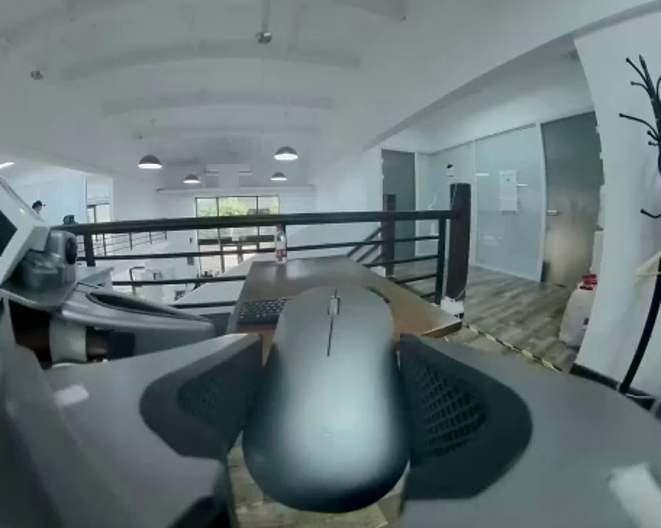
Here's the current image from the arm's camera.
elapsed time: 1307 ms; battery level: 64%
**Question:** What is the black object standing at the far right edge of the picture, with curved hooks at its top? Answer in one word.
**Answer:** Rack

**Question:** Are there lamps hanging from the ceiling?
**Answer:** Yes, there are.

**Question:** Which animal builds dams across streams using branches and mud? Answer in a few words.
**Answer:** The beaver

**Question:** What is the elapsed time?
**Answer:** 1307 ms

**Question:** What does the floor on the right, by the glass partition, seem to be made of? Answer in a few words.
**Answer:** Wood planks

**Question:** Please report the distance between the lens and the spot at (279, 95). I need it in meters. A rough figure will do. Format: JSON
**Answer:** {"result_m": 3.6}

